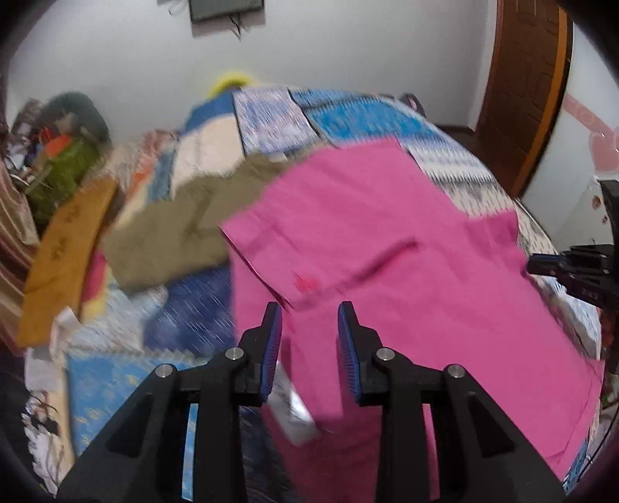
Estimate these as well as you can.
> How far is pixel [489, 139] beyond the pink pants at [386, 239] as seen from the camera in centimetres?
134.5 cm farther.
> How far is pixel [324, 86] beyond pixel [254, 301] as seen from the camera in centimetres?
109.4 cm farther.
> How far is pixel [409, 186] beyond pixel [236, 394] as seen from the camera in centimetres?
21.8 cm farther.
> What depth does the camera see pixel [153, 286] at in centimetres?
Somewhere near 24.5 cm.
